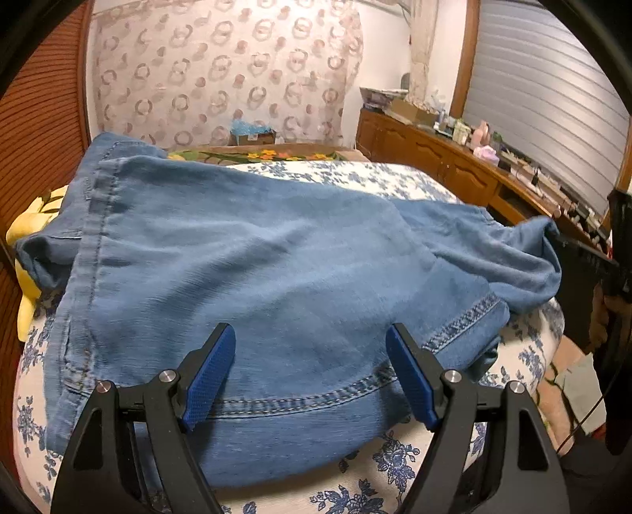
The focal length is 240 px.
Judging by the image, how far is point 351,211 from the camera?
0.246 meters

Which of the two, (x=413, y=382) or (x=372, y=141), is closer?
(x=413, y=382)

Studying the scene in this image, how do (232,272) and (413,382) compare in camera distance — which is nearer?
(413,382)

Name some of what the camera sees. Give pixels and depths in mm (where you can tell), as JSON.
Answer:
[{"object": "yellow pillow", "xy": [23, 225]}, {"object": "wooden dresser", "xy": [435, 158], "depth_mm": 1446}]

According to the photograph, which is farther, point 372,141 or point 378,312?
point 372,141

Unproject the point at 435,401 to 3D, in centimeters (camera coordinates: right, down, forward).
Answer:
(4.1, 4.4, 6.3)

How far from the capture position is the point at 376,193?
0.401 metres

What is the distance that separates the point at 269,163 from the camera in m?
0.440

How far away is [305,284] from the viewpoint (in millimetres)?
160

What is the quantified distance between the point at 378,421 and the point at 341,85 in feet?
8.238

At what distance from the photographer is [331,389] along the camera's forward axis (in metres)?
0.116

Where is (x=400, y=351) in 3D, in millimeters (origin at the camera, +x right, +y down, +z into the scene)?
(39, 37, 96)

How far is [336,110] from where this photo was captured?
79.41 inches

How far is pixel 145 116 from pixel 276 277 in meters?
2.275

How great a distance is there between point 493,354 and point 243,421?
7.04 inches

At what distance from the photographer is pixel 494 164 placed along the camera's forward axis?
3.892 feet

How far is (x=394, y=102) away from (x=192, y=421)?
2361 millimetres

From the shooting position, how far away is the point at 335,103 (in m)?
1.969
